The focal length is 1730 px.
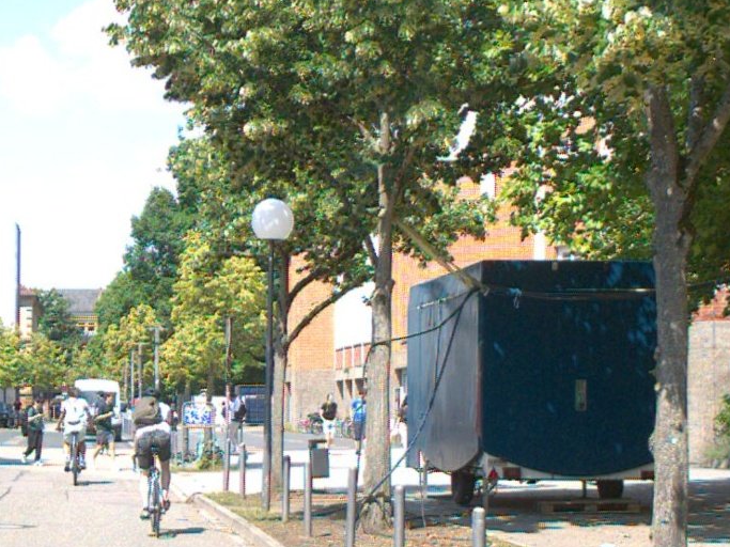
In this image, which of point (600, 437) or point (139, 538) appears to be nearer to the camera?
point (139, 538)

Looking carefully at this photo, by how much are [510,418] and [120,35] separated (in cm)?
676

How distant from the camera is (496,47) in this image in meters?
18.2

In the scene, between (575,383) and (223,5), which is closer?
(223,5)

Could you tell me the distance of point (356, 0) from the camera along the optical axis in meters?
16.9

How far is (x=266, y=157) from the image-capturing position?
833 inches

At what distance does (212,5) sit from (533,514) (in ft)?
23.7

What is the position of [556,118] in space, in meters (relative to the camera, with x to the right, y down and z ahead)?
(1.93, -1.51, 18.27)

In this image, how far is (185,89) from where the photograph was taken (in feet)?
63.9

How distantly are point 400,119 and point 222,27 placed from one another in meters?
2.50

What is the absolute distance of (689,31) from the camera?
8.44 meters

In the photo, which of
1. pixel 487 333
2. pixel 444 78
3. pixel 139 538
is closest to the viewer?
pixel 444 78

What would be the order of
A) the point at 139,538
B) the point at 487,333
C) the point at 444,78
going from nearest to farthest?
the point at 444,78
the point at 139,538
the point at 487,333

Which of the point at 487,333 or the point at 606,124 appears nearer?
the point at 606,124

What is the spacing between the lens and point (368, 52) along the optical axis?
16726 millimetres

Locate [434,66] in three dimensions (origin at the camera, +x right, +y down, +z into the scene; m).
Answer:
(0.67, -1.97, 17.77)

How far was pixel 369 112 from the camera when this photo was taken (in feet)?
63.0

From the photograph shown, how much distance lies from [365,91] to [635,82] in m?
8.39

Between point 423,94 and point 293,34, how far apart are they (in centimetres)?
175

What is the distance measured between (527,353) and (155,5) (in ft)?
21.4

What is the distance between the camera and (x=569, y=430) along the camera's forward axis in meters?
21.7

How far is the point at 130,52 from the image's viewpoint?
60.8ft

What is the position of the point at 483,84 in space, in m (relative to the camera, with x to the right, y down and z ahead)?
(1.23, -1.89, 18.83)
